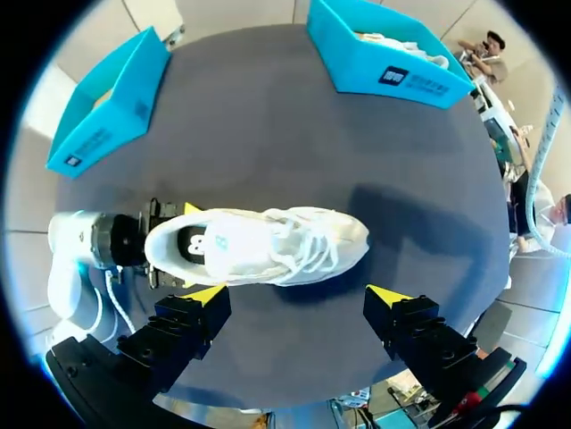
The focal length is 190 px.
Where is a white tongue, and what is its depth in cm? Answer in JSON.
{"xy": [238, 241], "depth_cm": 18.7}
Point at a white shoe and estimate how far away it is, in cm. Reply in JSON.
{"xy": [298, 245], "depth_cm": 19.9}
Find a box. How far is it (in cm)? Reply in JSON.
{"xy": [361, 66], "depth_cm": 23.3}
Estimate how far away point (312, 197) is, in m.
0.294
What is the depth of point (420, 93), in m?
0.297
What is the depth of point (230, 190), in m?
0.283
